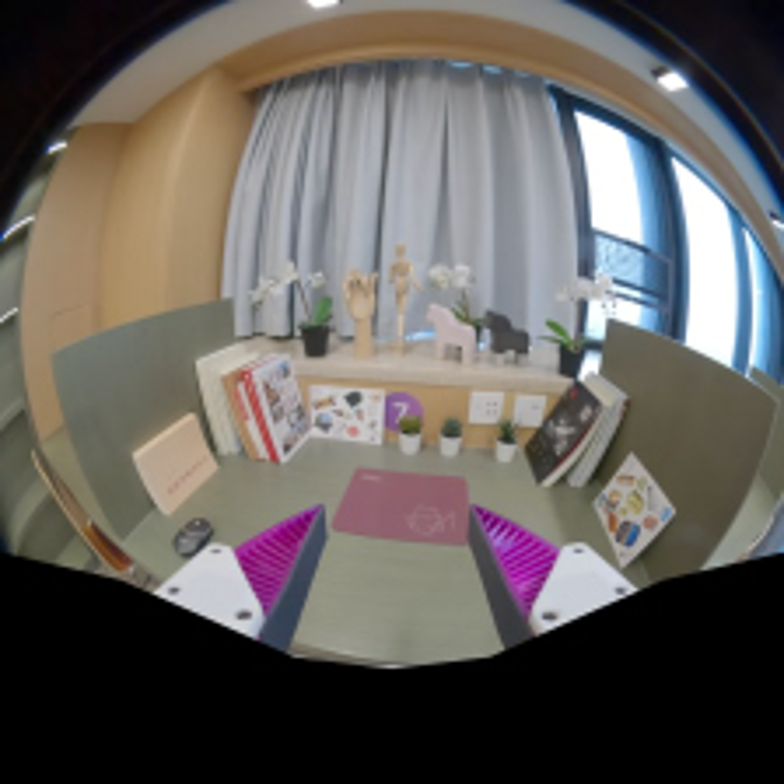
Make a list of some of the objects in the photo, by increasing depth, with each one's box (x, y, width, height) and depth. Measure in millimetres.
- black computer mouse: [175, 518, 39, 38]; 424 mm
- book: [567, 374, 63, 112]; 541 mm
- book: [133, 413, 84, 101]; 551 mm
- maroon desk mat: [332, 469, 137, 77]; 610 mm
- book: [525, 382, 77, 104]; 637 mm
- book: [196, 343, 63, 112]; 660 mm
- book: [242, 354, 70, 108]; 705 mm
- white potted orchid: [542, 273, 74, 105]; 725 mm
- small potted plant: [494, 420, 24, 42]; 728 mm
- small potted plant: [441, 416, 21, 42]; 766 mm
- small potted plant: [399, 416, 25, 39]; 784 mm
- wooden hand model: [343, 270, 35, 87]; 790 mm
- black horse figurine: [483, 312, 45, 42]; 791 mm
- white horse figurine: [427, 304, 49, 60]; 809 mm
- white potted orchid: [252, 262, 80, 95]; 830 mm
- white potted orchid: [427, 266, 56, 80]; 834 mm
- book: [308, 385, 77, 59]; 836 mm
- wooden mannequin figure: [388, 245, 32, 105]; 863 mm
- grey curtain: [224, 60, 354, 280]; 892 mm

